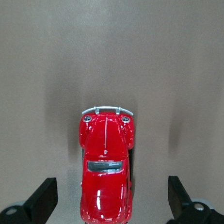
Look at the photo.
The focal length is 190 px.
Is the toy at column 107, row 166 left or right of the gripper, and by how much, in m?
0.004 m left
